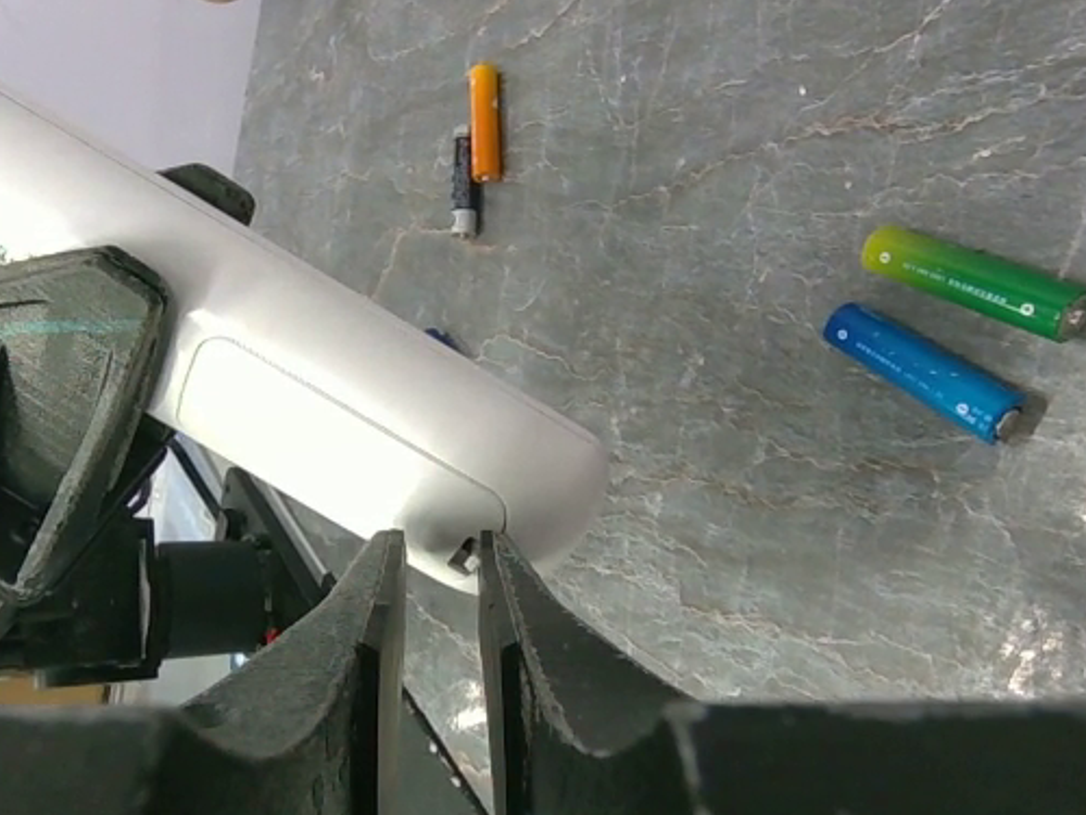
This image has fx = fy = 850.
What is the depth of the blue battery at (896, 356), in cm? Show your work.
Physical size ~ 4.2 cm
Edge pixels: (831, 320), (1015, 423)
Size in pixels = sqrt((1015 - 831)**2 + (423 - 320)**2) = 211 px
Depth = focal length * physical size / size in pixels = 850 * 4.2 / 211 = 16.9 cm
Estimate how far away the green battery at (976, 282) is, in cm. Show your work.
Physical size ~ 1.0 cm
Edge pixels: (968, 306), (986, 255)
Size in pixels = sqrt((986 - 968)**2 + (306 - 255)**2) = 54 px
Depth = focal length * physical size / size in pixels = 850 * 1.0 / 54 = 15.7 cm
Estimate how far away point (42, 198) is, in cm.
13.6
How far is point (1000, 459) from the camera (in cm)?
16.4
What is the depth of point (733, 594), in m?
0.217
